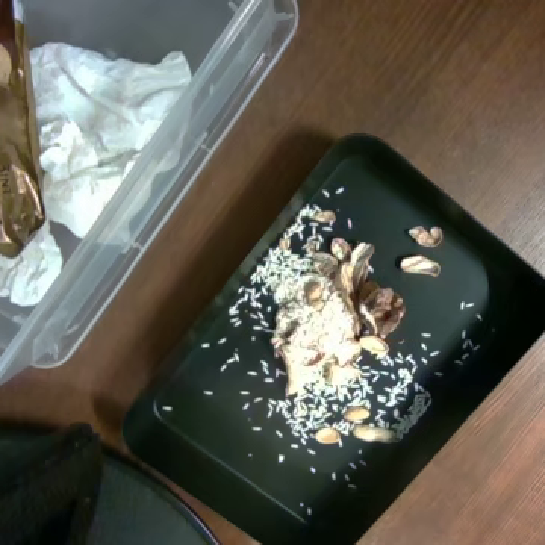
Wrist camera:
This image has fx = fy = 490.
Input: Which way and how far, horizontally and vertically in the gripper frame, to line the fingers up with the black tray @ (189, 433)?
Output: Left by 0.111 meters / down by 0.199 meters.
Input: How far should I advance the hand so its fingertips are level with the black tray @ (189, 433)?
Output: 0.219 meters.
